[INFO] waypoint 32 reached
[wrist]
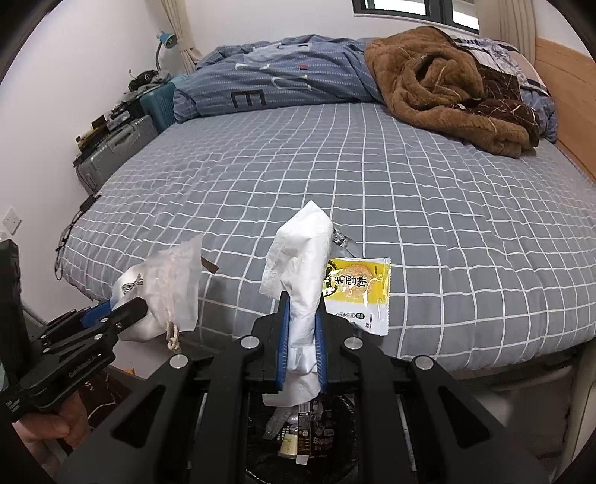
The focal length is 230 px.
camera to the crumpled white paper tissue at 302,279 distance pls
Approximately 10.7 centimetres.

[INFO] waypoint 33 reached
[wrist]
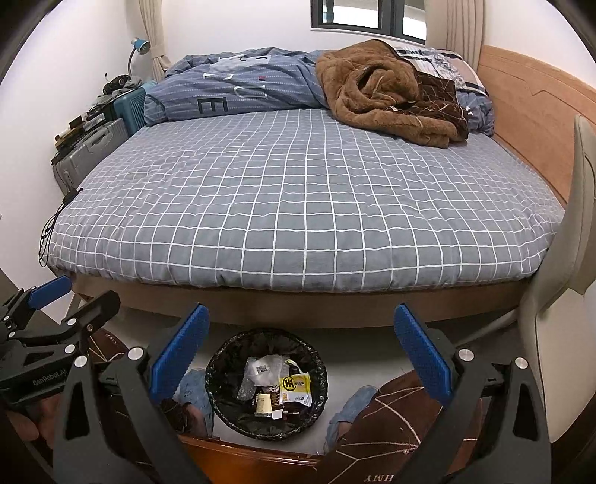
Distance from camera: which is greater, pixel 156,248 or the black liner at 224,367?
The black liner at 224,367.

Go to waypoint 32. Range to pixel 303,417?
Approximately 44.3 centimetres.

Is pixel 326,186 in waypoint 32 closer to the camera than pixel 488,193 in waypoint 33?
Yes.

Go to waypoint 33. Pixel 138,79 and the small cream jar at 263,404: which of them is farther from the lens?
Pixel 138,79.

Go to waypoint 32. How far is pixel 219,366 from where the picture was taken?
Approximately 6.1 centimetres.

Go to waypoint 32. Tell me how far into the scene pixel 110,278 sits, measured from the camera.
Approximately 32.3 centimetres.

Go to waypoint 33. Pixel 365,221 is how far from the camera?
Approximately 39.6 centimetres.

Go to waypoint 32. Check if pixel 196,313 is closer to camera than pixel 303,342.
No.

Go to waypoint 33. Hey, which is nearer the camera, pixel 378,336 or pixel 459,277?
Pixel 459,277.

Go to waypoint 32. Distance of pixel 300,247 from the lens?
Approximately 11.5 centimetres.

